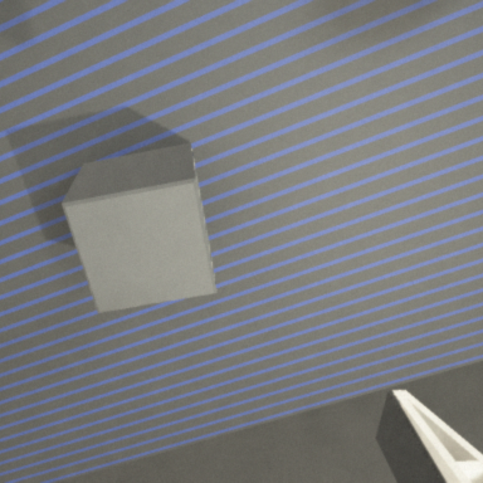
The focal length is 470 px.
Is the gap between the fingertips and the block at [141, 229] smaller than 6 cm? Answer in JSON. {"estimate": false}
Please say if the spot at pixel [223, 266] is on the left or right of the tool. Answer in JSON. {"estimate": "right"}
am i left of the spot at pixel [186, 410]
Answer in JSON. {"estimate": true}
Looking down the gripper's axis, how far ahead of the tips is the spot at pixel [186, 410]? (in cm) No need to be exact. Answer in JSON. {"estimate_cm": 17}
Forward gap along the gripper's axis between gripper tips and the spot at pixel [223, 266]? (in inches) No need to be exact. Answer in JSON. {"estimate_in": 7}
